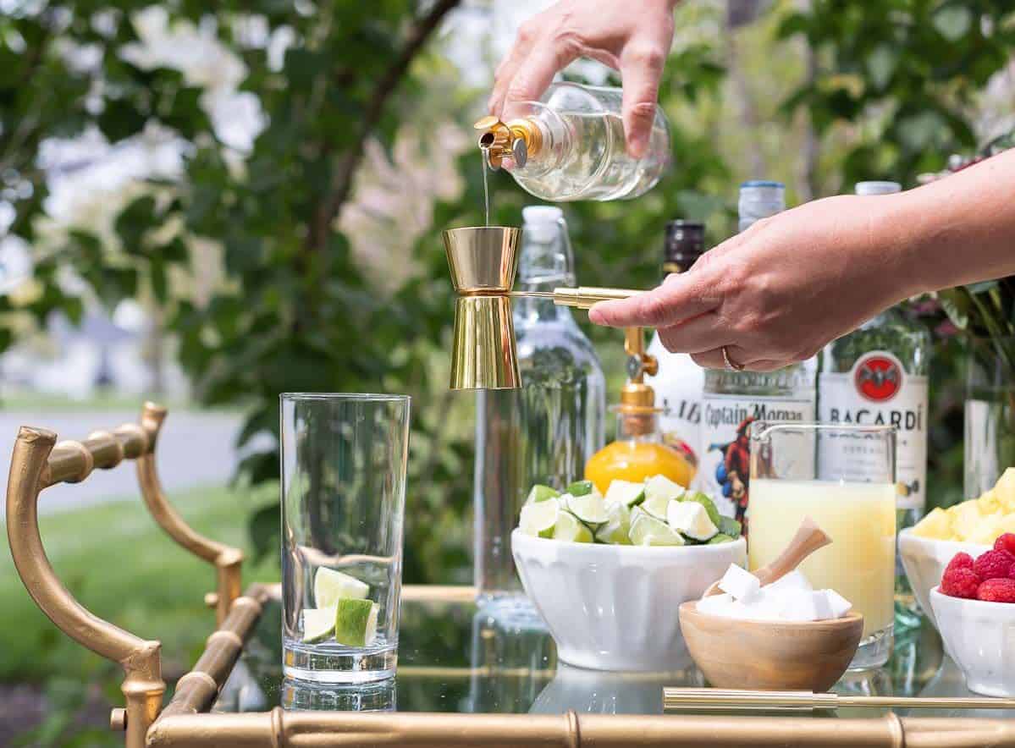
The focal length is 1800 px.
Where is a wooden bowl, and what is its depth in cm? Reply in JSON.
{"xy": [769, 650], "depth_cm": 91.8}
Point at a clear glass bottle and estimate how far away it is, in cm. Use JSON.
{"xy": [885, 398], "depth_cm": 117.1}
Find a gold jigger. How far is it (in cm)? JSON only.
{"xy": [493, 305], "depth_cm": 98.6}
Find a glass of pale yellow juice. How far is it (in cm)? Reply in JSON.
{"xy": [836, 507], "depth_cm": 101.8}
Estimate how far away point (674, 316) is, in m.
0.930
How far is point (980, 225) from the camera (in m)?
0.875
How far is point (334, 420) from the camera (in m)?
0.947
